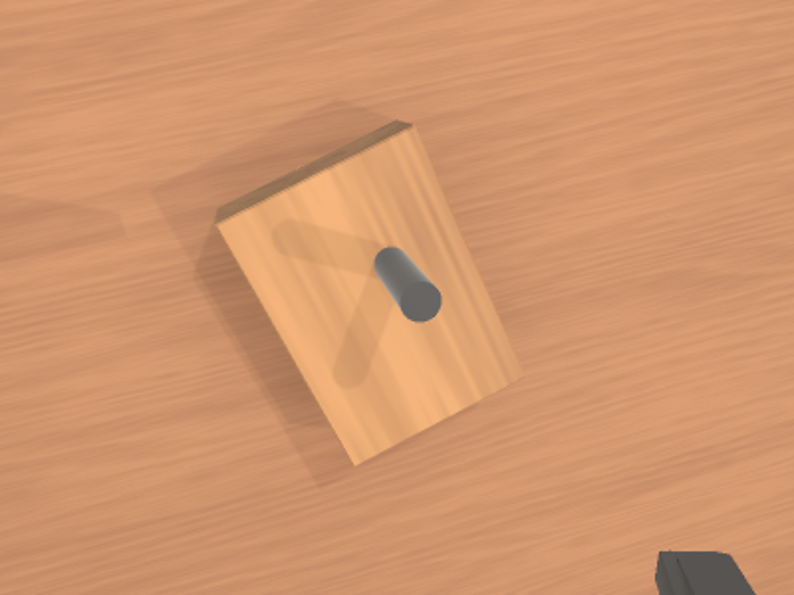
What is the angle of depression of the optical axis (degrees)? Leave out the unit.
71

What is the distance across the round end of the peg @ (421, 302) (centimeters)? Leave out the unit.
0.8

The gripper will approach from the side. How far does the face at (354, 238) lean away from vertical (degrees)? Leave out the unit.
90

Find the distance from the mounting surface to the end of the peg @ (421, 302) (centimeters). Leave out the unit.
3.3

